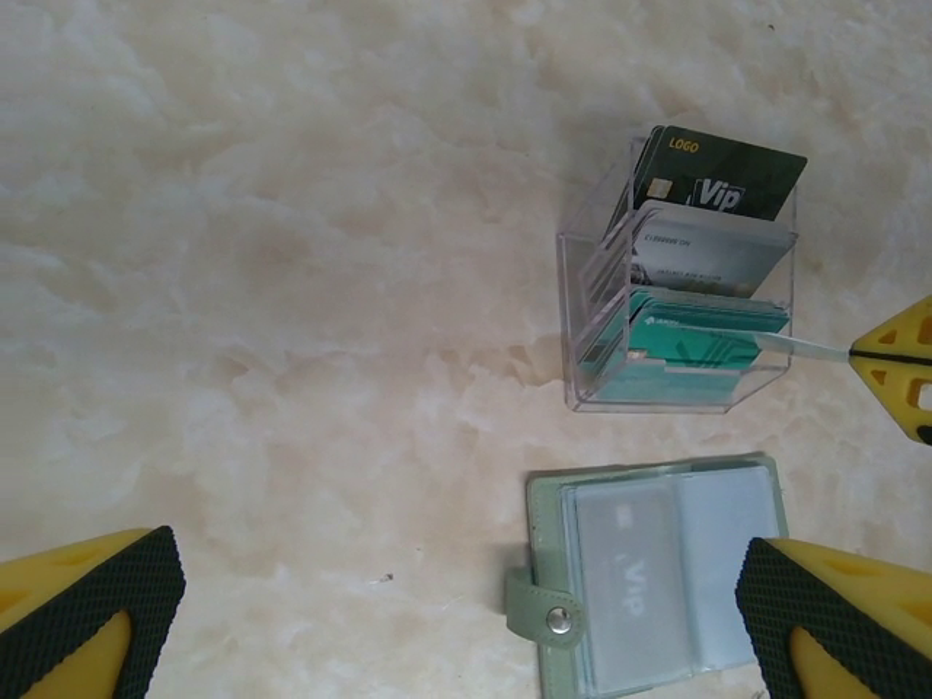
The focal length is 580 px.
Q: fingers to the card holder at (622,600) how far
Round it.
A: 21 centimeters.
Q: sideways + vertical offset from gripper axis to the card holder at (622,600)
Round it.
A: 8 centimeters to the right, then 15 centimeters down.
